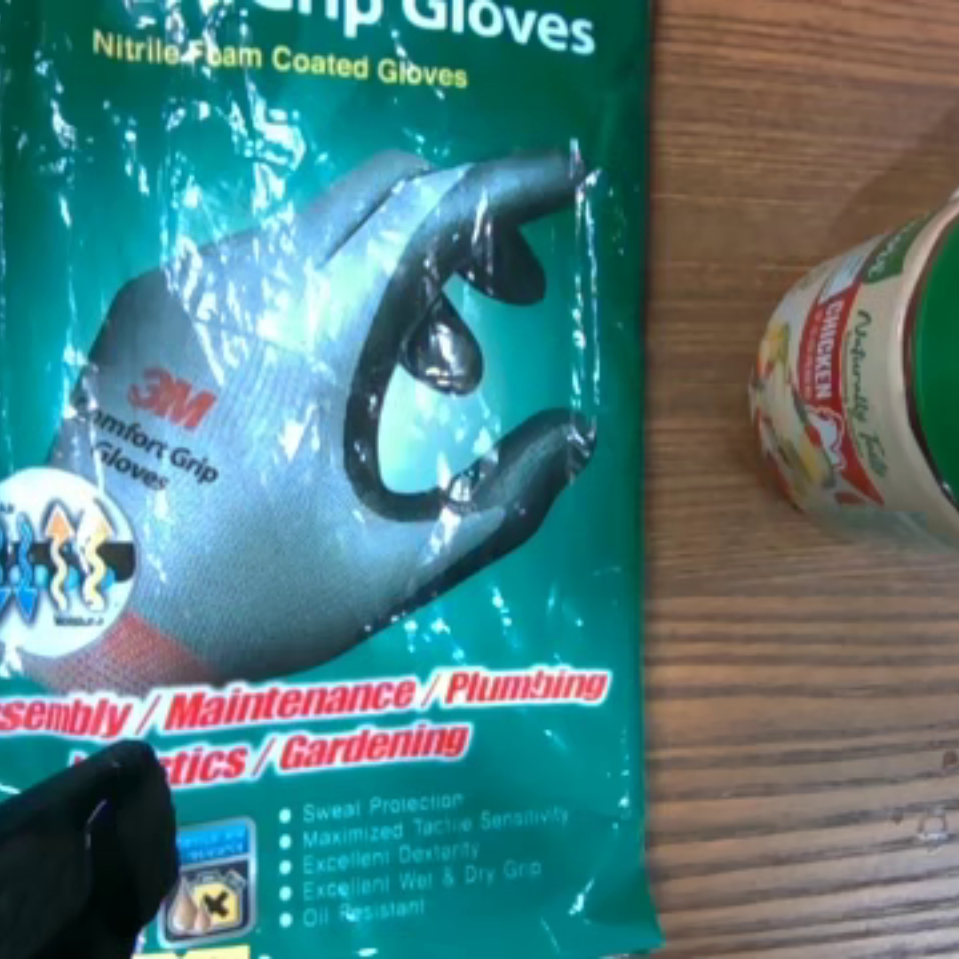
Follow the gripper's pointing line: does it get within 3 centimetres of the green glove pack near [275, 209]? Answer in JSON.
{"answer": false}
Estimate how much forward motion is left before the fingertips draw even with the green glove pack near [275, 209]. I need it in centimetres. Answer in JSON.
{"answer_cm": 9.0}
